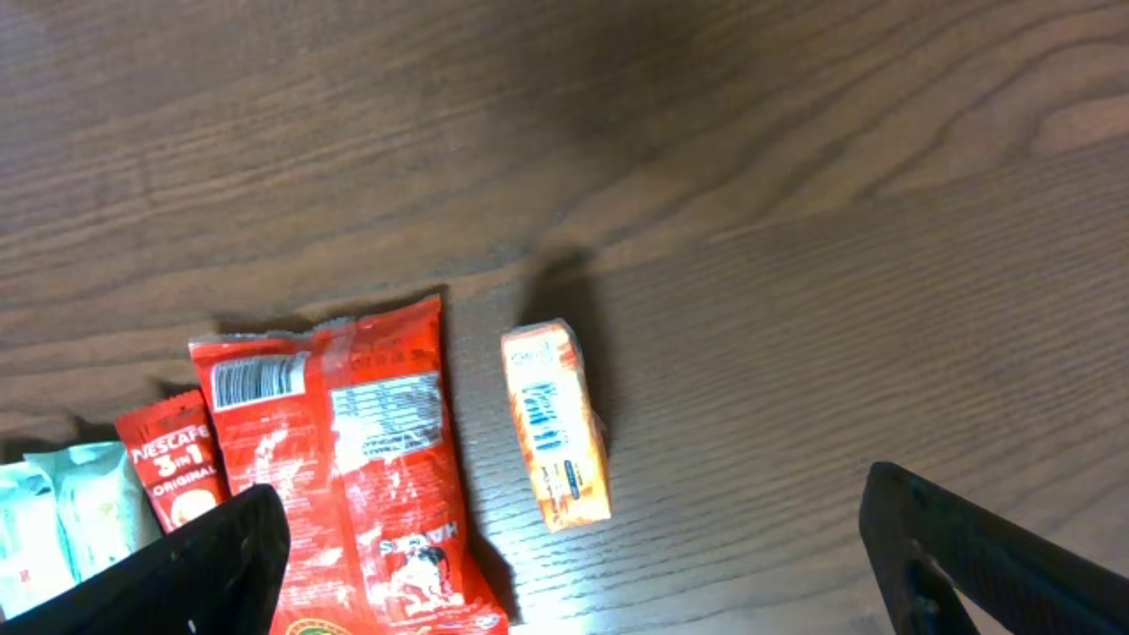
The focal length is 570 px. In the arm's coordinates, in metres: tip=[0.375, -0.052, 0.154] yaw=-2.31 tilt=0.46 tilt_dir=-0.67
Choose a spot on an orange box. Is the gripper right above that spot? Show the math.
Orange box: at (551, 406)
Going straight down, the gripper lands at: (571, 421)
Error right in the image: about -0.008 m
Error up in the image: about 0.005 m
Image right, in the arm's axes = (cos(yaw), sin(yaw)) = (cos(-2.31), sin(-2.31)) = (-0.674, -0.739)
Image up, in the arm's axes = (-sin(yaw), cos(yaw)) = (0.739, -0.674)
Move = error right * image right + error up * image up = -0.008 * (-0.674, -0.739) + 0.005 * (0.739, -0.674) = (0.009, 0.003) m
Goal = tip + move = (0.375, -0.052) + (0.009, 0.003) = (0.384, -0.049) m
Distance to move = sqrt(0.009^2 + 0.003^2) = 0.009 m
Lined up (within 0.02 m)? 0.009 < 0.02, so yes
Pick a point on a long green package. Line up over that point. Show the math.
Long green package: at (37, 579)
Going straight down, the gripper lands at: (571, 421)
Error right in the image: about -0.227 m
Error up in the image: about -0.073 m
Image right, in the arm's axes = (cos(yaw), sin(yaw)) = (cos(-2.31), sin(-2.31)) = (-0.674, -0.739)
Image up, in the arm's axes = (-sin(yaw), cos(yaw)) = (0.739, -0.674)
Move = error right * image right + error up * image up = -0.227 * (-0.674, -0.739) + (-0.073) * (0.739, -0.674) = (0.099, 0.217) m
Goal = tip + move = (0.375, -0.052) + (0.099, 0.217) = (0.474, 0.165) m
Distance to move = sqrt(0.099^2 + 0.217^2) = 0.239 m
Lined up before the move (within 0.02 m)? 0.239 >= 0.02, so no
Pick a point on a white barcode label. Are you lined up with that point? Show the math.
White barcode label: at (253, 380)
Going straight down, the gripper lands at: (571, 421)
Error right in the image: about -0.132 m
Error up in the image: about 0.012 m
Image right, in the arm's axes = (cos(yaw), sin(yaw)) = (cos(-2.31), sin(-2.31)) = (-0.674, -0.739)
Image up, in the arm's axes = (-sin(yaw), cos(yaw)) = (0.739, -0.674)
Move = error right * image right + error up * image up = -0.132 * (-0.674, -0.739) + 0.012 * (0.739, -0.674) = (0.098, 0.089) m
Goal = tip + move = (0.375, -0.052) + (0.098, 0.089) = (0.473, 0.037) m
Distance to move = sqrt(0.098^2 + 0.089^2) = 0.132 m
Lined up (within 0.02 m)? 0.132 >= 0.02, so no
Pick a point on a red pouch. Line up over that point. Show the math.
Red pouch: at (163, 431)
Going straight down, the gripper lands at: (571, 421)
Error right in the image: about -0.174 m
Error up in the image: about -0.010 m
Image right, in the arm's axes = (cos(yaw), sin(yaw)) = (cos(-2.31), sin(-2.31)) = (-0.674, -0.739)
Image up, in the arm's axes = (-sin(yaw), cos(yaw)) = (0.739, -0.674)
Move = error right * image right + error up * image up = -0.174 * (-0.674, -0.739) + (-0.010) * (0.739, -0.674) = (0.110, 0.135) m
Goal = tip + move = (0.375, -0.052) + (0.110, 0.135) = (0.485, 0.083) m
Distance to move = sqrt(0.110^2 + 0.135^2) = 0.174 m
Lined up before the move (within 0.02 m)? 0.174 >= 0.02, so no
